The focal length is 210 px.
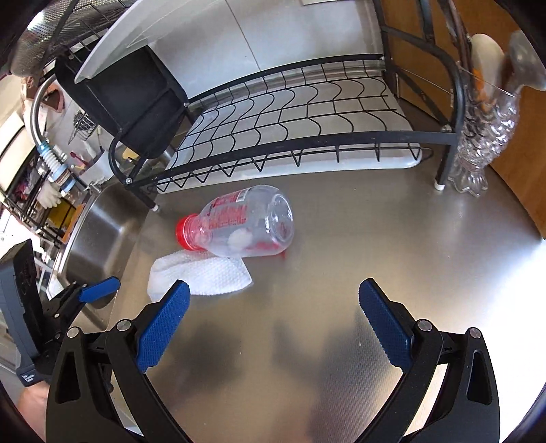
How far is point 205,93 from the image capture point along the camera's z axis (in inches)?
14.05

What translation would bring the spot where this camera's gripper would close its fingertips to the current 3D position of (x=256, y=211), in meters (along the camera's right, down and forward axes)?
(-0.013, -0.046, 0.027)

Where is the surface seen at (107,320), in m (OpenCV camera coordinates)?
(-0.269, 0.158, 0.235)

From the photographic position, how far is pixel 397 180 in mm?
192

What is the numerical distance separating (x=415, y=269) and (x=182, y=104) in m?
0.480

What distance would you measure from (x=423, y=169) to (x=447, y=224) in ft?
0.238

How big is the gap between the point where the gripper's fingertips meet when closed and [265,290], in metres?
0.060

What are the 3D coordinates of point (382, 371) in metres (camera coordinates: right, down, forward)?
(0.082, 0.111, 0.113)

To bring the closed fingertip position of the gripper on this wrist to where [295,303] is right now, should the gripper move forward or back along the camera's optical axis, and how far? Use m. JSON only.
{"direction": "forward", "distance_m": 0.039}

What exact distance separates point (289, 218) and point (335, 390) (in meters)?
0.150

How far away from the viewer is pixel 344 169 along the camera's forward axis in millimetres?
194

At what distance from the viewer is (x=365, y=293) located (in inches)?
3.98

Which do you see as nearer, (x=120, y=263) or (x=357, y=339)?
(x=357, y=339)

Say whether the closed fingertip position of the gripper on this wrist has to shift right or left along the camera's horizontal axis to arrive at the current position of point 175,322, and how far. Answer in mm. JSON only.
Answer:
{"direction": "left", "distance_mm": 49}

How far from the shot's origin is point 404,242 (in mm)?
159

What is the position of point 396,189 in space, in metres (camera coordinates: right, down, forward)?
(0.128, -0.035, 0.187)

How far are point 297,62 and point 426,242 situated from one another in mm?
338

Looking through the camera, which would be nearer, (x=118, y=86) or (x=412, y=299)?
(x=412, y=299)

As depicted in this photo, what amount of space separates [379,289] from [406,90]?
12.52 inches

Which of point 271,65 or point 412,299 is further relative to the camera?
point 271,65

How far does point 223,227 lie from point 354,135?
4.90 inches

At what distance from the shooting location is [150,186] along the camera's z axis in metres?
0.296

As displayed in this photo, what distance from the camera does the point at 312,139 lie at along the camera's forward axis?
0.151 m

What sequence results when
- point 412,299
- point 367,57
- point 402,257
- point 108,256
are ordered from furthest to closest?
point 108,256
point 367,57
point 402,257
point 412,299

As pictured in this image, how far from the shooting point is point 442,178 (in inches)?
6.13

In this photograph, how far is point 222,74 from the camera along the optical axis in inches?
13.04

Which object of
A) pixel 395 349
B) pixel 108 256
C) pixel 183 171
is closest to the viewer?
pixel 395 349
